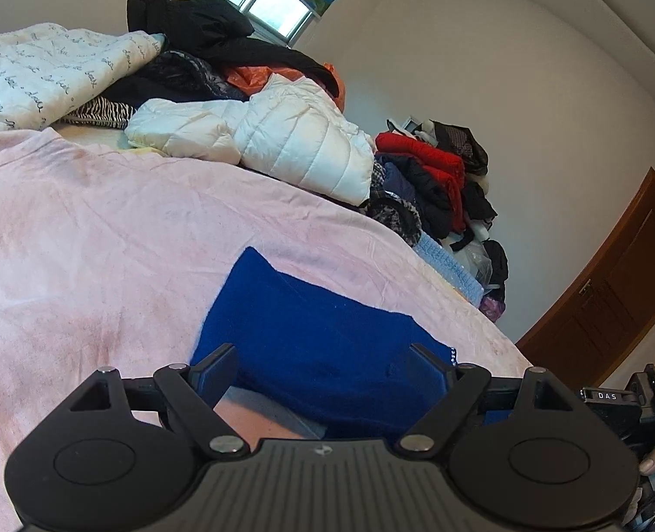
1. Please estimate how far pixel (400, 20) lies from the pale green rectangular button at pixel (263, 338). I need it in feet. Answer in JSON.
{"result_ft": null}
2. Does the pink sheet at pixel (109, 243) sit beyond the 1.5 feet mark from the camera? Answer in JSON.
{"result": false}
3. Can the camera see the blue sweater right now? Answer in JSON.
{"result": true}
